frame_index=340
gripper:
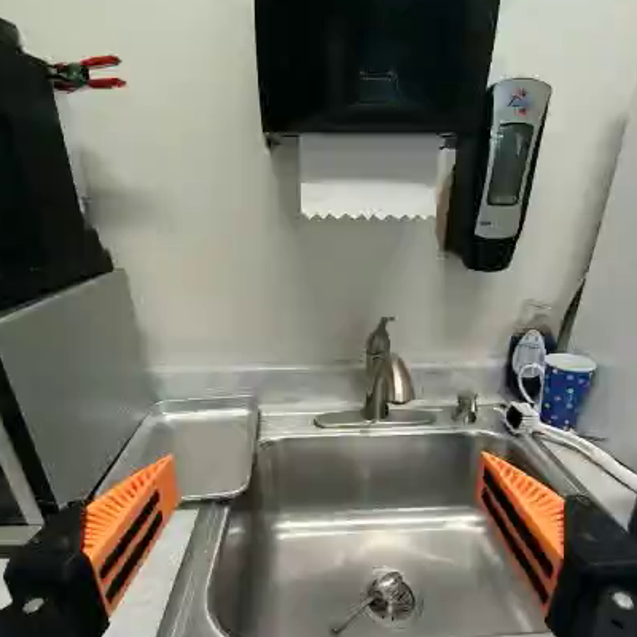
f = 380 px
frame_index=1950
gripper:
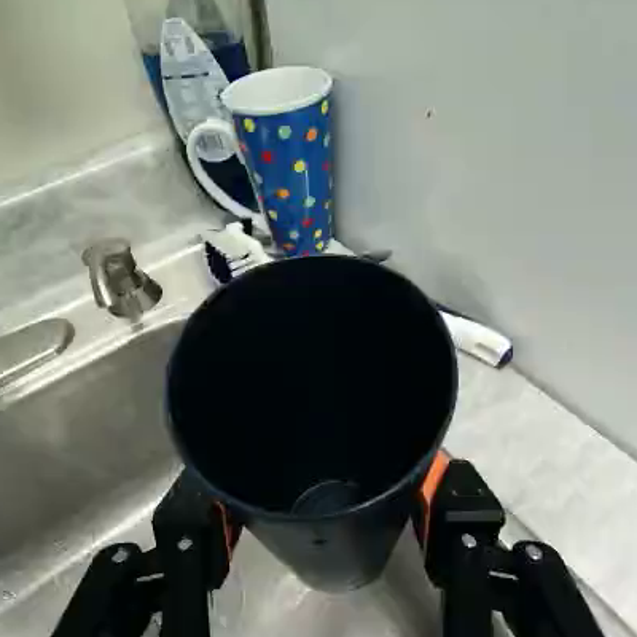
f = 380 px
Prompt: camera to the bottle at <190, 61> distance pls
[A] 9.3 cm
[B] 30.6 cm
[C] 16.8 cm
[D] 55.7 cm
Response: [B] 30.6 cm

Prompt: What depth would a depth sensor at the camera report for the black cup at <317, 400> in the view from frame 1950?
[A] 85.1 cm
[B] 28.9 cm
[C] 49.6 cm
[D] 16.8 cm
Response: [D] 16.8 cm

